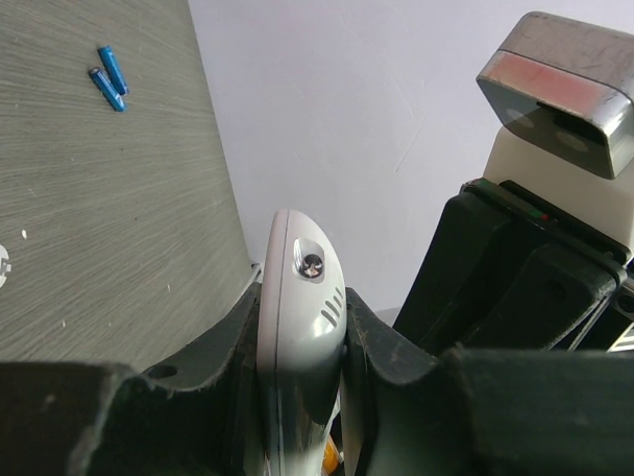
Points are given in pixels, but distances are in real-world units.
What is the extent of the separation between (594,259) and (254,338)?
106mm

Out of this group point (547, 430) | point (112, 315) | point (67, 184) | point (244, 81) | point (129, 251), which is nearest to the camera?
point (547, 430)

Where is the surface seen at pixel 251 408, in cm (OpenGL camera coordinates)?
(-1.4, -3.7, -8.7)

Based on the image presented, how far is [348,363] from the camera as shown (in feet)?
0.310

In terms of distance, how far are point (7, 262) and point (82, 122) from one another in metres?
0.143

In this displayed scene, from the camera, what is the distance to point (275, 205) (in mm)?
790

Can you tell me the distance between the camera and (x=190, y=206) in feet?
1.717

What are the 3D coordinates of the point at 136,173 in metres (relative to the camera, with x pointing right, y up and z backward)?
(-0.175, 0.062, -0.394)

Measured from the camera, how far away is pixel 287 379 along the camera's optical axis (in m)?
0.082

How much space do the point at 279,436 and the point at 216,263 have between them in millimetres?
514

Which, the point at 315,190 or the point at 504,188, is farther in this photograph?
the point at 315,190

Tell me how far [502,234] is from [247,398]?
10.6 centimetres

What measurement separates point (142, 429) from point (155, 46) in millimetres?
560

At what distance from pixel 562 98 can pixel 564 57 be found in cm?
1.1

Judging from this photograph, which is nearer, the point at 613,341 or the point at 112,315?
the point at 613,341

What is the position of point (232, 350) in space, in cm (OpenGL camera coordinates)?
(-1.8, -2.4, -8.5)

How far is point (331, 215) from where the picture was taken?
79.6 cm

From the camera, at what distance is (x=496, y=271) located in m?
0.154

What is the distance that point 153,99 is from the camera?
1.541ft

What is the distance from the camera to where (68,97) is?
0.310 meters

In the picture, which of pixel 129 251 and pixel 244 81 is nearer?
pixel 129 251

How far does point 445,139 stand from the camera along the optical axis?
757mm

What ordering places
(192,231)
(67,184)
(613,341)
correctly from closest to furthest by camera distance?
(613,341), (67,184), (192,231)
